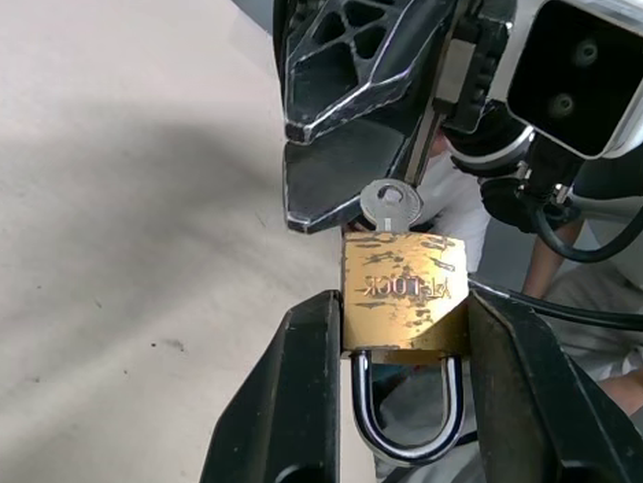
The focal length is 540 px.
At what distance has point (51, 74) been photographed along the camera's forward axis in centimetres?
27.4

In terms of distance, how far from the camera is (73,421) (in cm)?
15.9

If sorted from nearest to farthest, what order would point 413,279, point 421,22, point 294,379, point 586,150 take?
1. point 294,379
2. point 413,279
3. point 421,22
4. point 586,150

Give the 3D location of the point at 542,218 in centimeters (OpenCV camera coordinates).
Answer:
(8.6, -0.9, 20.7)

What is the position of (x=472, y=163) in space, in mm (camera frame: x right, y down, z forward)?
(77, -39, 274)

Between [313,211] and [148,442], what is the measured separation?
0.346 ft

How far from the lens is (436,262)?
101 mm

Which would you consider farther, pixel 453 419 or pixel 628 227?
pixel 628 227

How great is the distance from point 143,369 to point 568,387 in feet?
0.519

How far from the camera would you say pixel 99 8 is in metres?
0.360

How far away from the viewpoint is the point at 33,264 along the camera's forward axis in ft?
0.621

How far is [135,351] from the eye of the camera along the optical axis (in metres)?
0.193

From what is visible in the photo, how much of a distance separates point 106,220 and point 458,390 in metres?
0.185

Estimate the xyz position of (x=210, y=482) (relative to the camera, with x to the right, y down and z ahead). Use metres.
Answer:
(-0.013, 0.027, 0.061)

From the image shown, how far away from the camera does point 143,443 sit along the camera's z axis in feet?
0.558

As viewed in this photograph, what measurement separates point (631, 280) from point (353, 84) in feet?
3.200

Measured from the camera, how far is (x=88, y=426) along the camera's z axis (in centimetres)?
16.2

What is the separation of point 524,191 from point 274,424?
170 mm

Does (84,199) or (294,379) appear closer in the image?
(294,379)

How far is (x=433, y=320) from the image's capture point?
0.095 meters

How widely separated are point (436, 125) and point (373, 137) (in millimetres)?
33

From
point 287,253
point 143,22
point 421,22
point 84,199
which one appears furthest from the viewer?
point 143,22

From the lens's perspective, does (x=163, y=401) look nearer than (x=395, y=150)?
No
